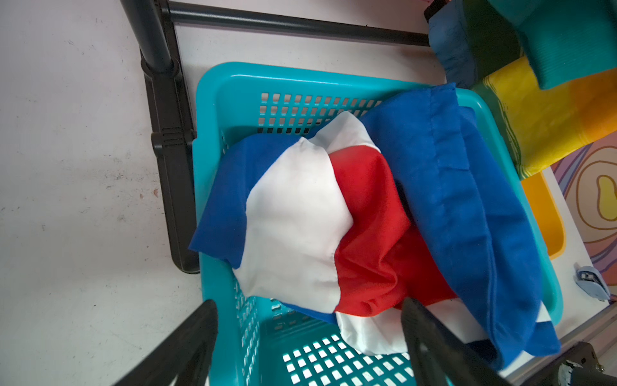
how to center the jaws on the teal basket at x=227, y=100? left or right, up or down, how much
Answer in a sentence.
Go 69mm left and 69mm up.
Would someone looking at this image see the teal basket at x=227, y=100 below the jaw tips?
No.
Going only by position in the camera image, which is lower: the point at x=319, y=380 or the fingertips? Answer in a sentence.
In the camera image, the point at x=319, y=380 appears lower than the fingertips.
